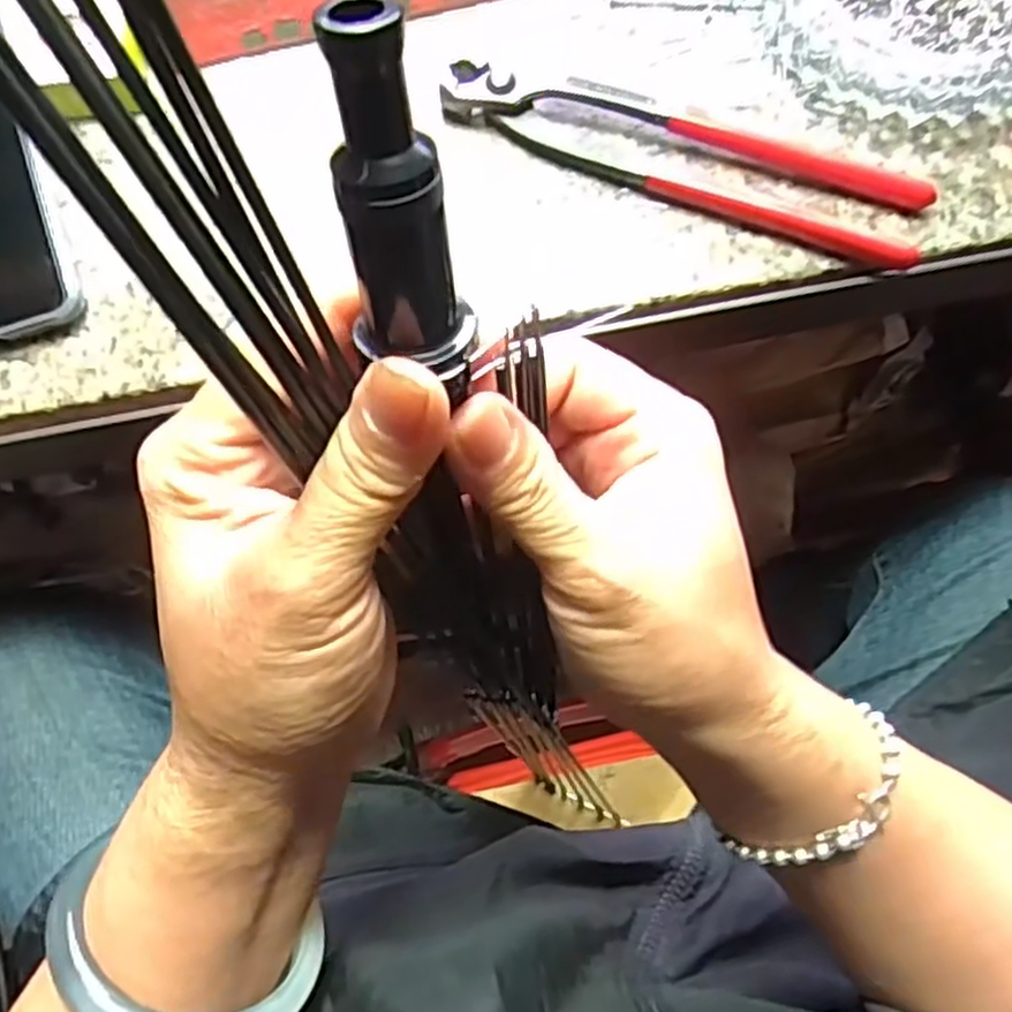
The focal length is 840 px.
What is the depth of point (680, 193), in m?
0.330
